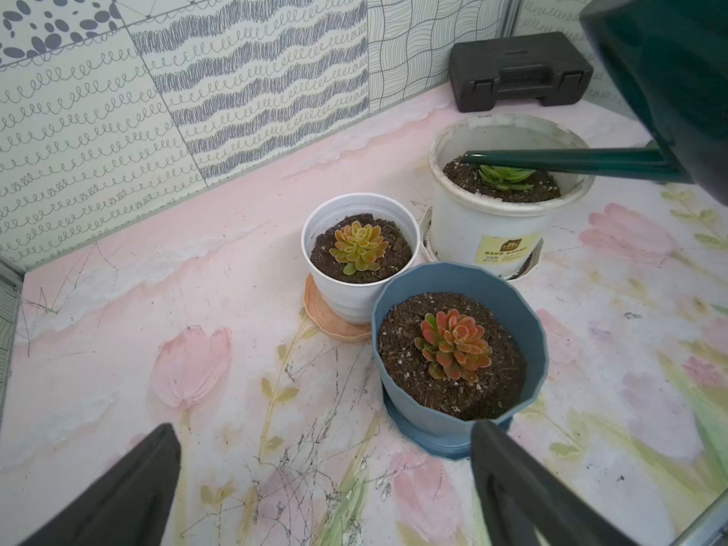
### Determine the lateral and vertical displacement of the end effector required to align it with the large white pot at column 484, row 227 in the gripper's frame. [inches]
6.9 right, 1.2 down

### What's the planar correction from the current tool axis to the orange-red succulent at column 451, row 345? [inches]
4.2 right, 3.4 down

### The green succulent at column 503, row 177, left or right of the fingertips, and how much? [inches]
8.2 right

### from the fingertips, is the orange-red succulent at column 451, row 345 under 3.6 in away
no

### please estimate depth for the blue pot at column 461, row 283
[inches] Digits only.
11.9

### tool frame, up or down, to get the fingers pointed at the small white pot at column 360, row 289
down

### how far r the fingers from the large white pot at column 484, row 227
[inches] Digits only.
12.3

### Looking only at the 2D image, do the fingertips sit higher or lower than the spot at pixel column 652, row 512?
higher

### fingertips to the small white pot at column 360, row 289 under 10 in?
yes

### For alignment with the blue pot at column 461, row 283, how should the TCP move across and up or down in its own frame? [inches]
5.3 right, 2.5 down

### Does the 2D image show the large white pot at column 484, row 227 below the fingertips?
no

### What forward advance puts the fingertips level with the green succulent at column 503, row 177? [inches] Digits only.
11.9

